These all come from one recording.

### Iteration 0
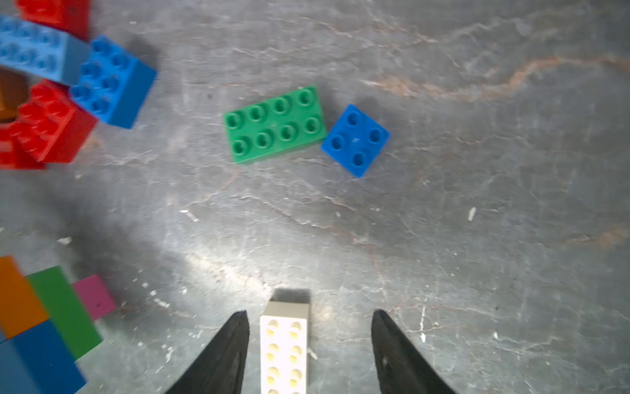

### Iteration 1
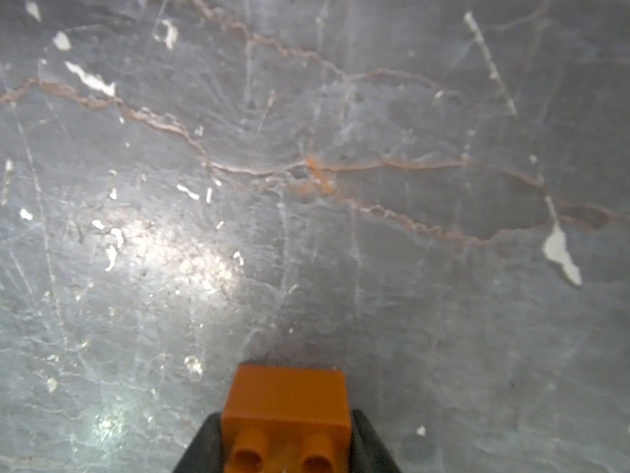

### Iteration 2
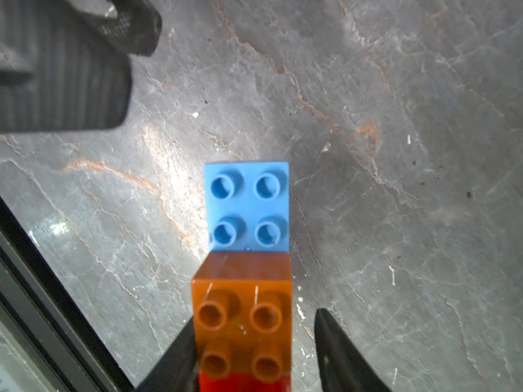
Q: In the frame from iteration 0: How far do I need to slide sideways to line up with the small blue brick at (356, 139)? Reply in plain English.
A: The TCP must translate sideways to align with the small blue brick at (356, 139), by 2.8 centimetres right.
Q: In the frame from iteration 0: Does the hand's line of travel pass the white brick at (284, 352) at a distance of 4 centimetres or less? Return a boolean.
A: false
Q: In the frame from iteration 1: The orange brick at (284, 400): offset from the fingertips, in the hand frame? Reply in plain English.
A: The arm brings its fingertips to the orange brick at (284, 400) by translating the gripper 0.1 centimetres left, 1.5 centimetres up and 0.4 centimetres back.
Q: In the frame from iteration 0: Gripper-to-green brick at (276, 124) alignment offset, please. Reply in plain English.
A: In the plane normal to the approach direction, the tool must move to align with the green brick at (276, 124) by 2.2 centimetres left and 6.3 centimetres up.
